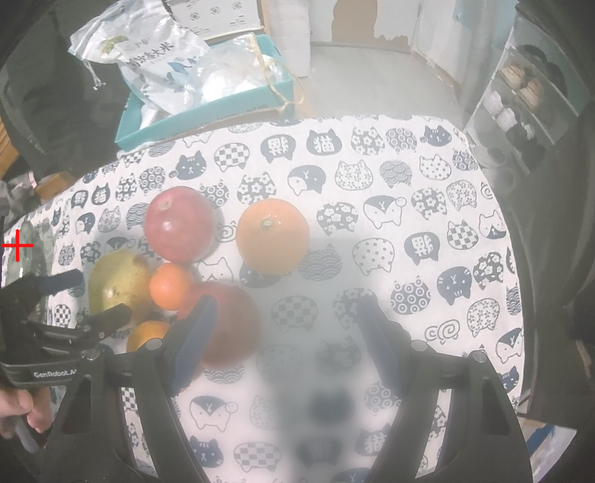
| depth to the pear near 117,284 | 15 centimetres |
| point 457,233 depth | 19 centimetres |
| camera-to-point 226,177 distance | 24 centimetres |
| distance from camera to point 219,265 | 22 centimetres |
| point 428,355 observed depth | 7 centimetres |
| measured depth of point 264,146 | 24 centimetres |
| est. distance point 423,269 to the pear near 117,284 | 28 centimetres |
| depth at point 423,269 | 19 centimetres |
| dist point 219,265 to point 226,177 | 10 centimetres |
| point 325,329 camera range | 19 centimetres |
